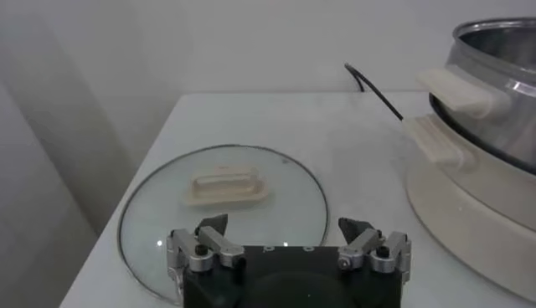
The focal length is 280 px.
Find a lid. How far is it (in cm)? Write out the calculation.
Position in the image: (280, 219)
Edges: (119, 252), (312, 175)
Apparent span = sqrt((312 - 119)^2 + (252 - 175)^2) = 208 px
Actual span ≈ 28.1 cm
Depth = focal length * actual span / apparent span = 280 * 28.1 / 208 = 37.8 cm
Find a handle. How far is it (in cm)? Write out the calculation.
Position in the image: (467, 95)
Edges: (424, 71), (500, 114)
Apparent span = sqrt((500 - 424)^2 + (114 - 71)^2) = 87 px
Actual span ≈ 7.7 cm
Depth = focal length * actual span / apparent span = 280 * 7.7 / 87 = 24.8 cm
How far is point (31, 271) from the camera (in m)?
0.588
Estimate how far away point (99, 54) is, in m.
0.603
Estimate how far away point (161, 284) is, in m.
0.298
